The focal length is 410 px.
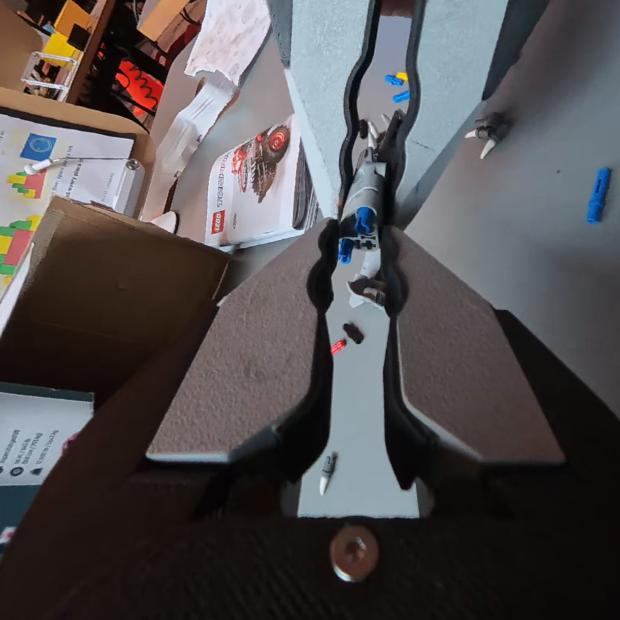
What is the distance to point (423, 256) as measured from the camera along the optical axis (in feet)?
0.357

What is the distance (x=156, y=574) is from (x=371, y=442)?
0.177m

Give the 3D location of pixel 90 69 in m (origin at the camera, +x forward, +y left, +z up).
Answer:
(1.798, 0.935, 1.057)

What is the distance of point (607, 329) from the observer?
0.485ft

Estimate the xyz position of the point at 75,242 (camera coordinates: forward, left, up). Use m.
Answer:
(0.310, 0.163, 0.052)

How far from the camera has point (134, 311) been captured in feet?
1.160

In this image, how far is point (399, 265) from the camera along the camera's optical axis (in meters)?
0.106

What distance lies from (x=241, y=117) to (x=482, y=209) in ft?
1.153

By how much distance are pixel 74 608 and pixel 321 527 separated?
0.092 feet

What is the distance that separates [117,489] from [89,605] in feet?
0.053

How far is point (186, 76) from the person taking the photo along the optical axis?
2.204ft

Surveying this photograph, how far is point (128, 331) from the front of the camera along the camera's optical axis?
0.357 meters

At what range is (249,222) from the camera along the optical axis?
33.7 centimetres

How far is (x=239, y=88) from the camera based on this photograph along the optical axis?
485 millimetres

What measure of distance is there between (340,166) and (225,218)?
0.240m

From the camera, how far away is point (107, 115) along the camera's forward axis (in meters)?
0.463

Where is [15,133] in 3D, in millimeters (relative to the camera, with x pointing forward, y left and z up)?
(431, 289, 181)
